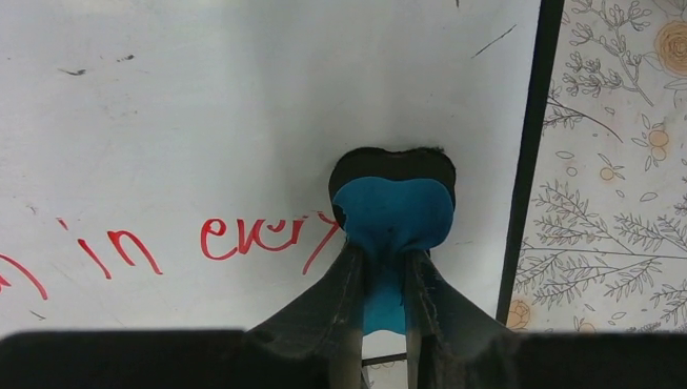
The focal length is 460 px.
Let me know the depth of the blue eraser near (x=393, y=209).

Approximately 128 mm.

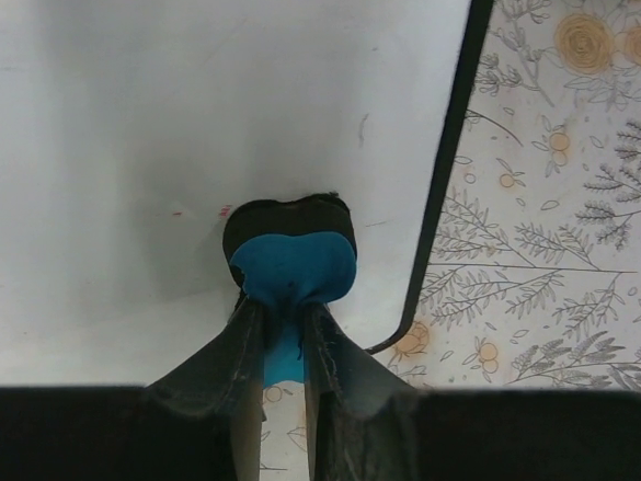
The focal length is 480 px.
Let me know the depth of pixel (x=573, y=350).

Approximately 274 mm.

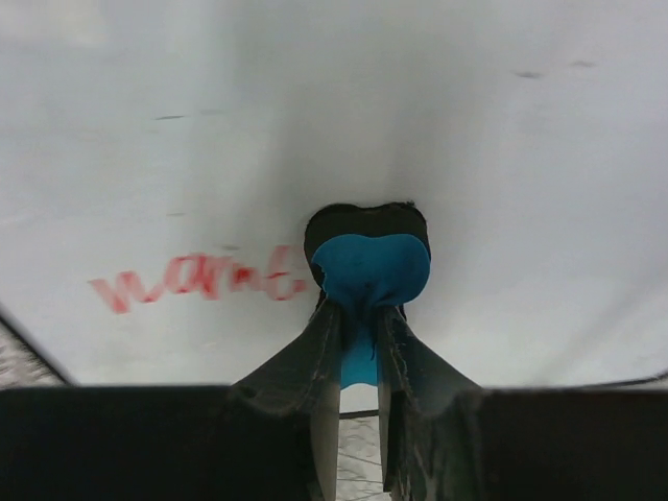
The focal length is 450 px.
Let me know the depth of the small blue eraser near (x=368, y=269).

Approximately 127 mm.

